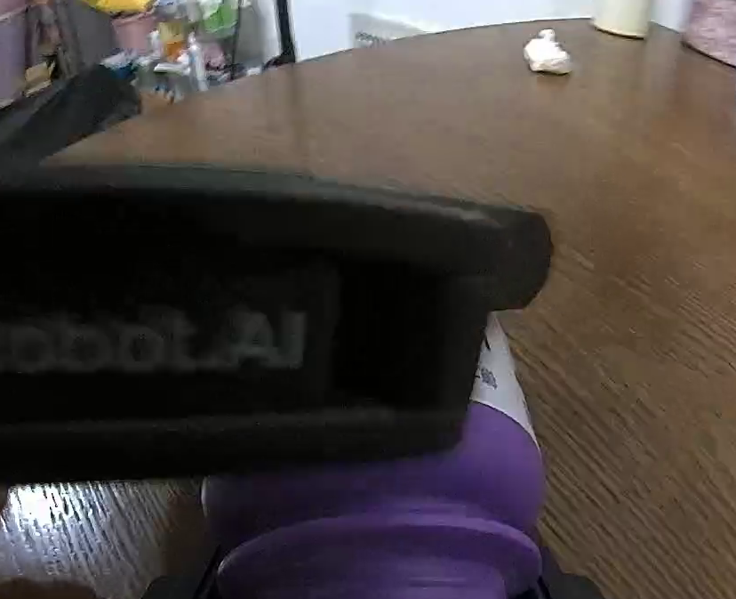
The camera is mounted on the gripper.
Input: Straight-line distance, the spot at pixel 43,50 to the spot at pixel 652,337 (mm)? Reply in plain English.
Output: The estimated distance from the spot at pixel 652,337 to the spot at pixel 43,50 is 2894 mm.
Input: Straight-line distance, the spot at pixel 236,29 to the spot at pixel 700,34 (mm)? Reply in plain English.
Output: The estimated distance from the spot at pixel 700,34 to the spot at pixel 236,29 is 1369 mm.
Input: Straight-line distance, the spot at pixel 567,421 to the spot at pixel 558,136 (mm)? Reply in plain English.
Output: The estimated distance from the spot at pixel 558,136 to the spot at pixel 567,421 is 186 mm.
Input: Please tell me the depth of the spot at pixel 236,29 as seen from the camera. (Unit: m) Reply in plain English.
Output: Seen from the camera, the spot at pixel 236,29 lies at a depth of 1.482 m.
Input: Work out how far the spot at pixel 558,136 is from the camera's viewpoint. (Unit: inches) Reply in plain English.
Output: The z-distance from the camera to the spot at pixel 558,136 is 10.7 in.
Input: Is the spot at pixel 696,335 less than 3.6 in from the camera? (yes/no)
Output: No
